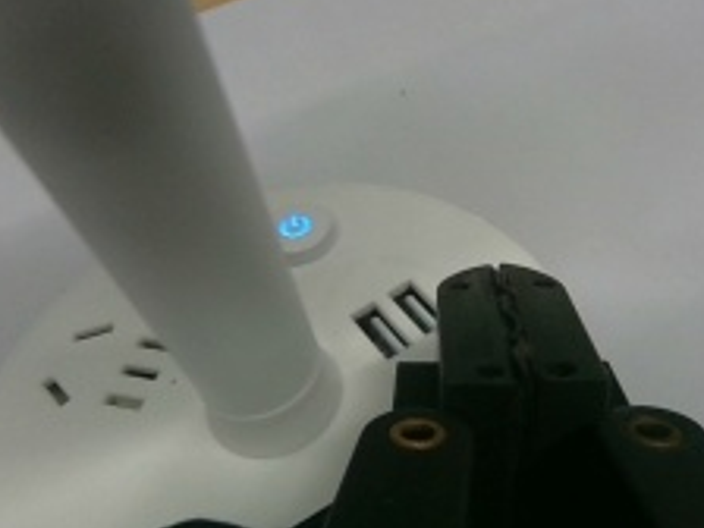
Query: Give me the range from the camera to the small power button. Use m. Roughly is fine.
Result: 0.15
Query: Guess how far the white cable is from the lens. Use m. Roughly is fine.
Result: No white cable visible.
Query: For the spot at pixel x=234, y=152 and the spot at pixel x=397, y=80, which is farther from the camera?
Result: spot at pixel x=397, y=80
